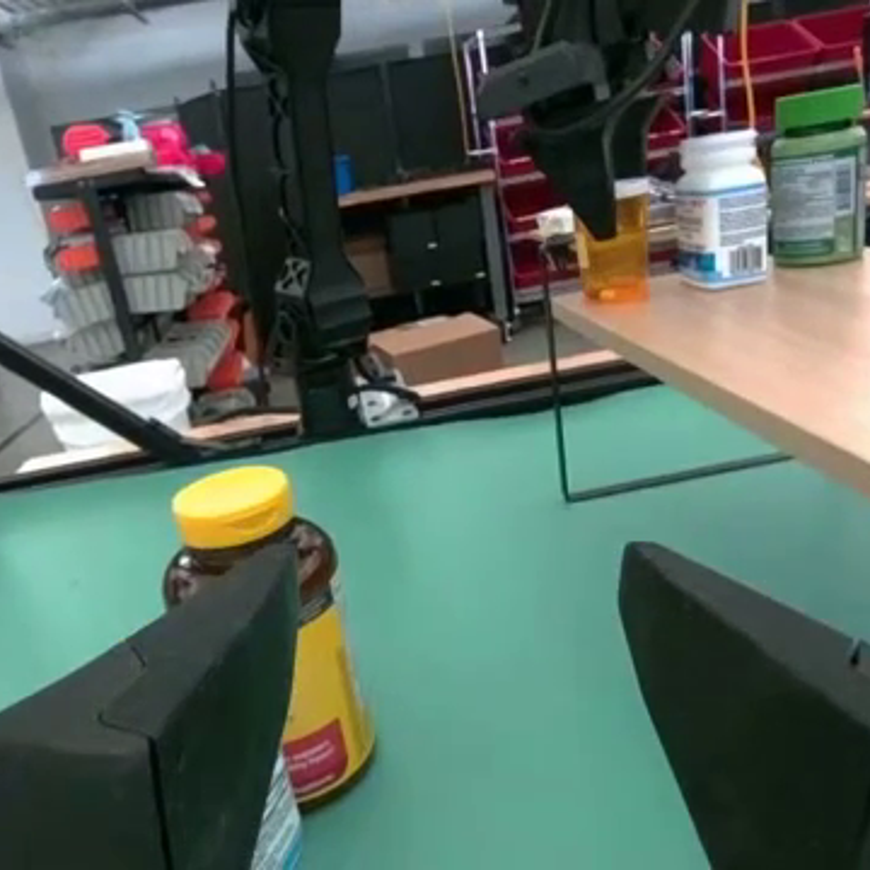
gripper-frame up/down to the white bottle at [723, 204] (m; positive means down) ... -0.028
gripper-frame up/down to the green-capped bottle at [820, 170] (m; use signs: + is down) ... -0.045
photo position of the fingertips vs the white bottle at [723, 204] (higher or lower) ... lower
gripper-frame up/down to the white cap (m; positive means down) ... -0.033
